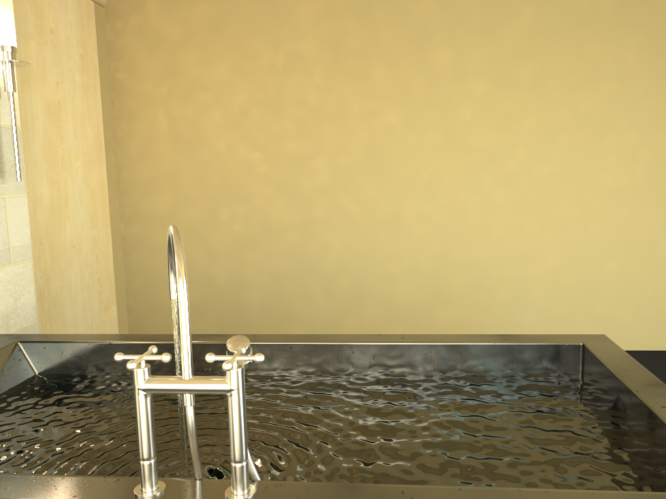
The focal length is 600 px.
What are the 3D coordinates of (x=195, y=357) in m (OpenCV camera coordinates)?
(-0.46, 0.36, 2.01)

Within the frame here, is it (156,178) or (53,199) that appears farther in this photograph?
(156,178)

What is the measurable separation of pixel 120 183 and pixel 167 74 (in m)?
0.87

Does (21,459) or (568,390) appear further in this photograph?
(568,390)

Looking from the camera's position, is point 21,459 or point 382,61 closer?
point 21,459

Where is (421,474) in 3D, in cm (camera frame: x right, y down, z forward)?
(19, 49, 132)

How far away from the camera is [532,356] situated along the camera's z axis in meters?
1.88

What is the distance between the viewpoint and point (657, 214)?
4.06 m

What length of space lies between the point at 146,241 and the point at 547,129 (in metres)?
2.96

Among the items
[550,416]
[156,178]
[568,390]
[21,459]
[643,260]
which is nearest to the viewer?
[21,459]

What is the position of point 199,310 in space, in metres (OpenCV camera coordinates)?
(-1.00, 0.45, 4.52)

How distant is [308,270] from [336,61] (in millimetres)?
1484

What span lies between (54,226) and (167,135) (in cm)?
112

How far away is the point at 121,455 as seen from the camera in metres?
1.46

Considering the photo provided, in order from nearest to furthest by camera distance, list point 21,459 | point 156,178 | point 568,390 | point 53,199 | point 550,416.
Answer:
point 21,459 → point 550,416 → point 568,390 → point 53,199 → point 156,178

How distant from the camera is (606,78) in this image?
3.98 meters

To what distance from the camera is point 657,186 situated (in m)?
4.04

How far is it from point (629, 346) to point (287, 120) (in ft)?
9.38

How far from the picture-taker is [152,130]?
4.38 meters

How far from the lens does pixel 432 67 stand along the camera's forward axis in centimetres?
410

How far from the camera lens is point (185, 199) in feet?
14.5

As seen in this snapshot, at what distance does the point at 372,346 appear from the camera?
6.36 ft

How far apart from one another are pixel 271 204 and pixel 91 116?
135 cm
